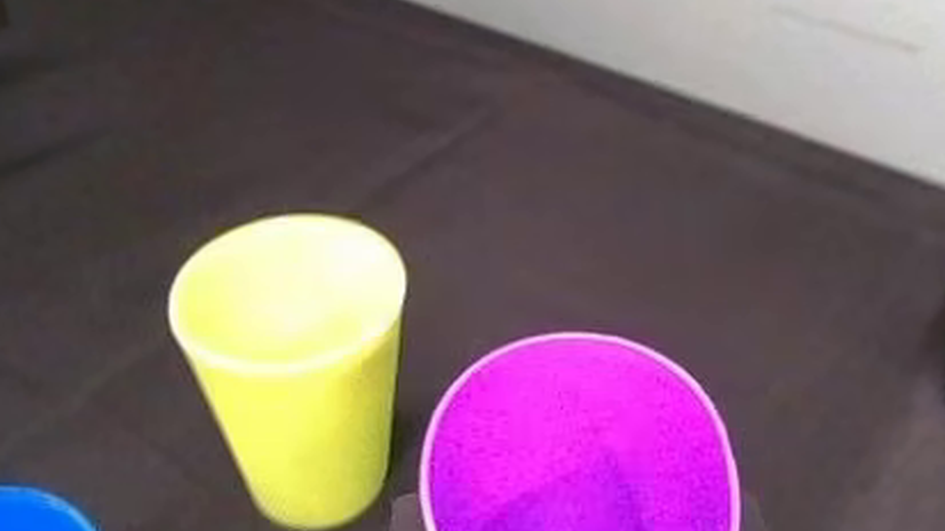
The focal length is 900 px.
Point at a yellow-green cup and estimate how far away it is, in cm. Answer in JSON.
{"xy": [287, 307], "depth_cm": 28.3}
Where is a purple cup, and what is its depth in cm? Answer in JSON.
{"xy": [582, 500], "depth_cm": 19.7}
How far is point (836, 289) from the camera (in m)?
0.384
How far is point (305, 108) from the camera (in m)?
0.489
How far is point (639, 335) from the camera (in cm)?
35.8
